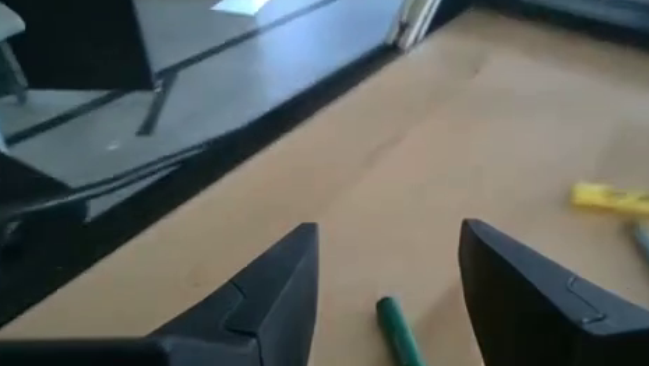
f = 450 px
Verify: TCP axis passes within 1 inch of the green pen at column 409, row 355.
A) Yes B) No
B

How far in front of the tool tip does the green pen at column 409, row 355 sit along the gripper's axis, ignoring sideways offset in inches?
0.6 inches

